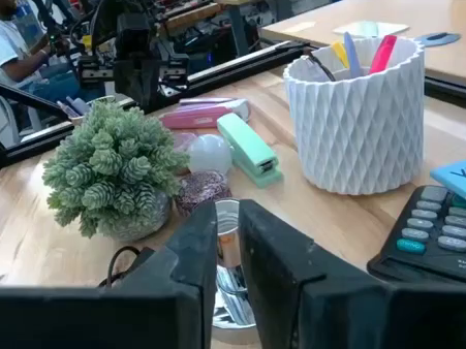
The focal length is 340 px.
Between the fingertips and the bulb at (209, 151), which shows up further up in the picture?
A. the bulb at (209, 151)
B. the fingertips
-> A
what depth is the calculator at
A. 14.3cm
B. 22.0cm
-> B
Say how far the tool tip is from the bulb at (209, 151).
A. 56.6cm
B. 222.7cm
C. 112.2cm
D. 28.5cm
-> D
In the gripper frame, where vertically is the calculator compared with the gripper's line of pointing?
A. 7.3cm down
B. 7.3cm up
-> A
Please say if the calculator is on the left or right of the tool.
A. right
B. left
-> A
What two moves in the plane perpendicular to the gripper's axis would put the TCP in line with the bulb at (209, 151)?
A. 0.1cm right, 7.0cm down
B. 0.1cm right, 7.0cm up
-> A
